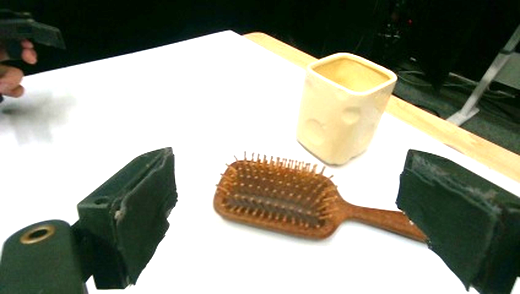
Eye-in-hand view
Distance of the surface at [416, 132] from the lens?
39.8 centimetres.
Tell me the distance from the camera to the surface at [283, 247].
25.5 centimetres.
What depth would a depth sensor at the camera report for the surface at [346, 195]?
30.4 centimetres.
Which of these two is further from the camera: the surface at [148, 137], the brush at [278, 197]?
The surface at [148, 137].
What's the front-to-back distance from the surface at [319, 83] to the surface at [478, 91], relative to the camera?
108.4 centimetres.
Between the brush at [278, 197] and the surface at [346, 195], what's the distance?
8.7 centimetres.
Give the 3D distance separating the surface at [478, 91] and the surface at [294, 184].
158.4 centimetres.
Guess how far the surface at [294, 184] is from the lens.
28.4 centimetres.
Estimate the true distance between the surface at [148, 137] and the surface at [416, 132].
39.0 centimetres.
